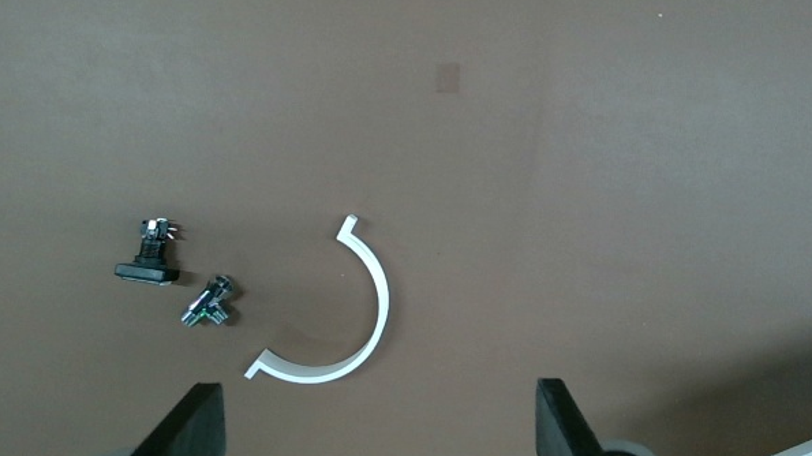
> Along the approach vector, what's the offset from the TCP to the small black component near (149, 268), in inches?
13.8 in ahead.
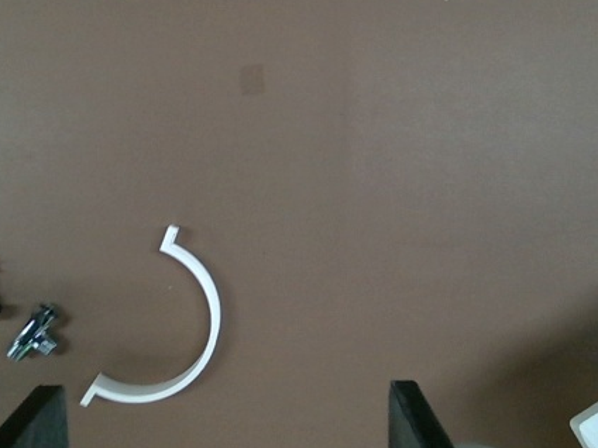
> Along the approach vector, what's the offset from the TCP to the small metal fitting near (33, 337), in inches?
13.9 in ahead.
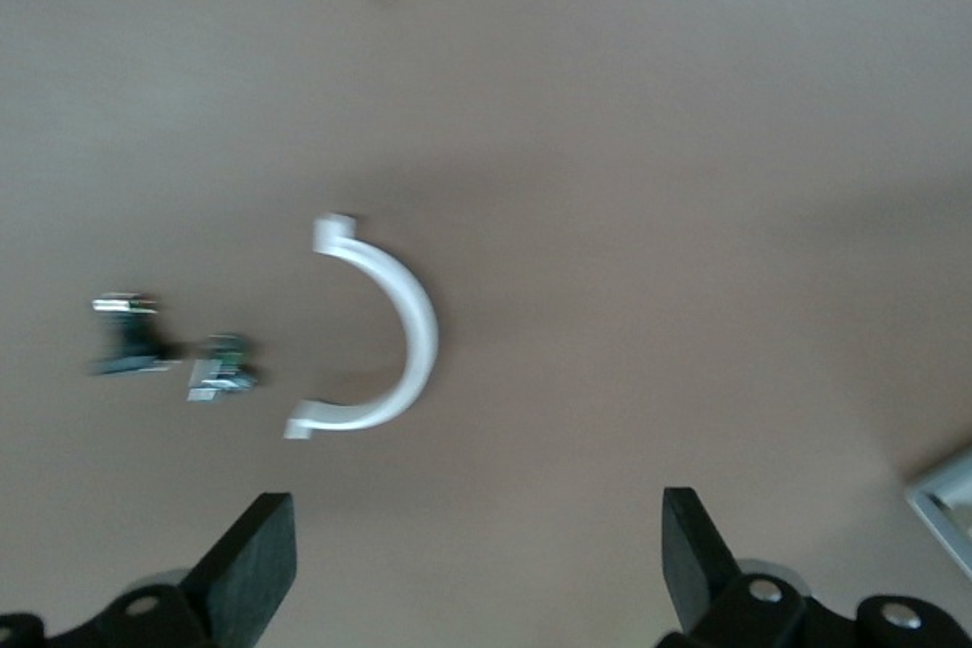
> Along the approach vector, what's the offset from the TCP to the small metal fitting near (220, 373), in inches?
13.3 in ahead.
